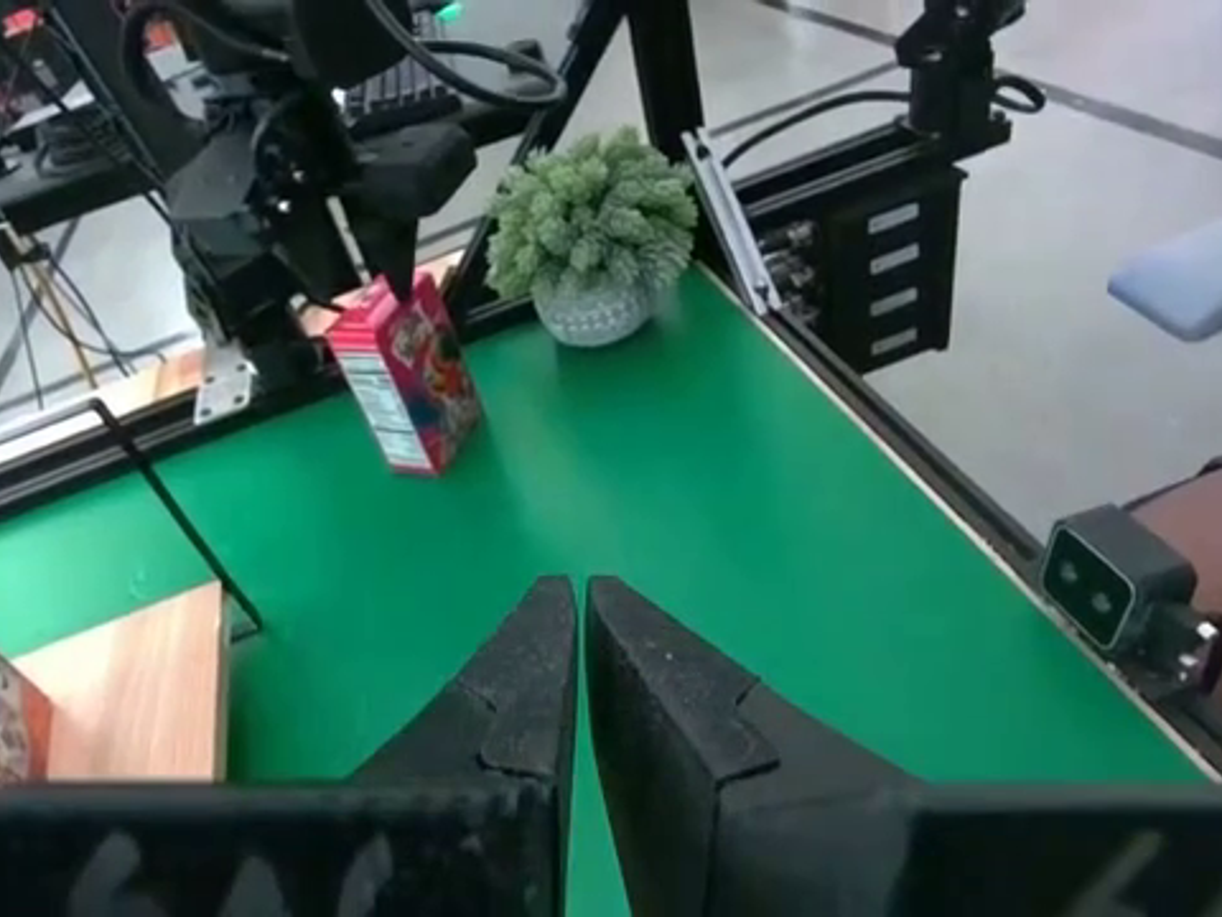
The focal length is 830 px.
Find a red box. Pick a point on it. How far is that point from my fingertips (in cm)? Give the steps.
Where the fingertips would meet: pixel (580, 610), depth ≈ 11.0 cm
Red box: pixel (390, 340), depth ≈ 51.6 cm
Ahead = object depth − fingertip depth = 51.6 − 11.0 = 40.6 cm
Right of the fingertips ≈ -8.1 cm
Down from the fingertips ≈ -9.8 cm
Straight-line distance = √(ahead² + right² + down²) = √(40.6² + (-8.1)² + (-9.8)²) = 42.5 cm
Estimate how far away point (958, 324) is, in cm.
183.2
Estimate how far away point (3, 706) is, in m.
0.406
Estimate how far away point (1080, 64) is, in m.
2.576
